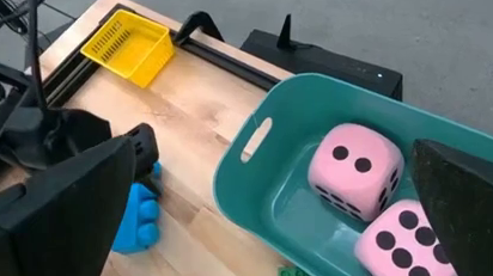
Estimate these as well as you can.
Operator: Straight-line check: does the teal tub at (268,202) lie more than 7 inches from the fingertips? True or false?
Robot: true
Operator: In relation to the pink die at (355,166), is the teal tub at (268,202) right or left in the image?
Robot: left
Operator: If the gripper has to avoid the pink die, which way should it move vertically in the image, up or down?
Robot: up
